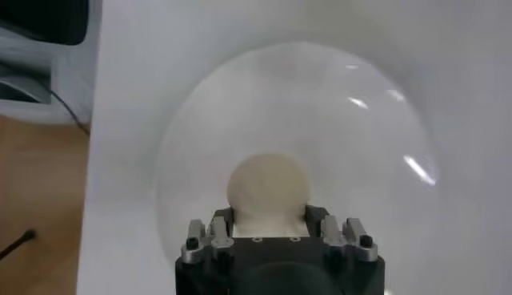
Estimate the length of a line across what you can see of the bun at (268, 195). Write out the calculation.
Physical size ≈ 7.2 cm
Opposite edges: (227, 195), (309, 195)
Size in pixels = 309 - 227 = 82 px
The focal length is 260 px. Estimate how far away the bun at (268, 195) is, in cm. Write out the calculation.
Depth = focal length × physical size / size in pixels = 260 × 7.2 / 82 = 22.8 cm
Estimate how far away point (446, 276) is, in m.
0.334
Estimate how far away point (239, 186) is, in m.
0.233
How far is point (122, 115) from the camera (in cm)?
27.7
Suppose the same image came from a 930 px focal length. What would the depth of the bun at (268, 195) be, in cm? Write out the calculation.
Depth = focal length × physical size / size in pixels = 930 × 7.2 / 82 = 81.7 cm
